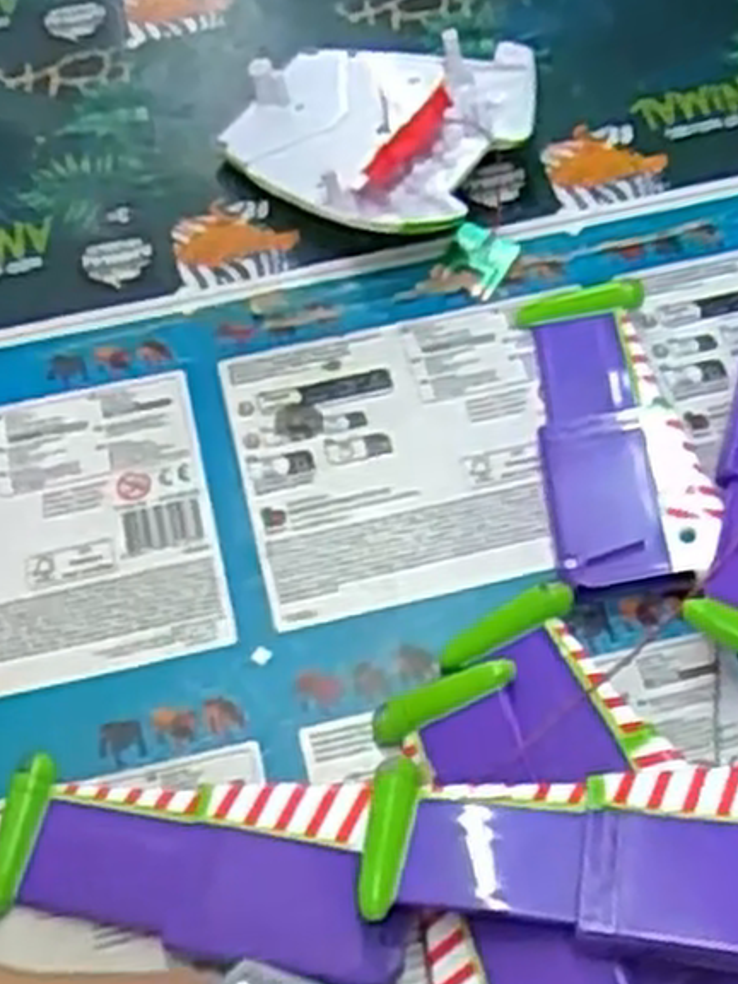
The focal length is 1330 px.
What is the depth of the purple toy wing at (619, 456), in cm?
44.2
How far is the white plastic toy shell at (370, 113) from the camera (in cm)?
51.6
